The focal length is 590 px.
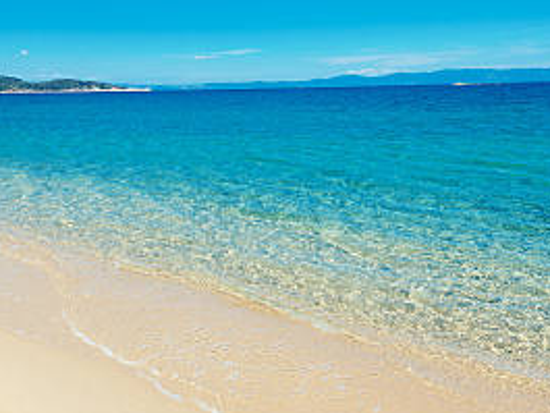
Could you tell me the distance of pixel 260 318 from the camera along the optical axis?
8664mm

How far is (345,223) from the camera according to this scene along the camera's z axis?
15.1 m

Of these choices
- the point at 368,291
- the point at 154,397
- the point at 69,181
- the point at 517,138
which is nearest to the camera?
the point at 154,397

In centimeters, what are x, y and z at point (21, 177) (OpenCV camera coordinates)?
(-1043, -117, 2326)

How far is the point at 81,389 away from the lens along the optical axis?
249 inches

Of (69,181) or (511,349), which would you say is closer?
(511,349)

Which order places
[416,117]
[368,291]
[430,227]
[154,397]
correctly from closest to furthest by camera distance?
[154,397] → [368,291] → [430,227] → [416,117]

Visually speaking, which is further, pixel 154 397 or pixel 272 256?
pixel 272 256

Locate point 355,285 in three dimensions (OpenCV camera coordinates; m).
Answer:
(1.35, 1.38, 10.23)

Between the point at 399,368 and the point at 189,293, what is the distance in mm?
3809

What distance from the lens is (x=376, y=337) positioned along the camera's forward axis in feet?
26.7

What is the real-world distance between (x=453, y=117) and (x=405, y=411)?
60961 mm

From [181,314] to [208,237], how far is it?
4862mm

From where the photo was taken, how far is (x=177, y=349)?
747 cm

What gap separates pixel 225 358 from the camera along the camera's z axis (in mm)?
7272

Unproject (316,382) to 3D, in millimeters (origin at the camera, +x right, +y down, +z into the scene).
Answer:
(457, 2046, 6758)

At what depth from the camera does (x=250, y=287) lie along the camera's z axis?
1004cm

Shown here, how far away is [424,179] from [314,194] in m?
5.13

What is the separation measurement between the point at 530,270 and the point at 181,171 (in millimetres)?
16776

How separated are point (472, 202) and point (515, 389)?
1178cm

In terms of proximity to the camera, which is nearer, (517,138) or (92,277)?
(92,277)

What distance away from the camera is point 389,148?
113ft

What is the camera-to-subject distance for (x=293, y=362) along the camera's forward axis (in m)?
7.23
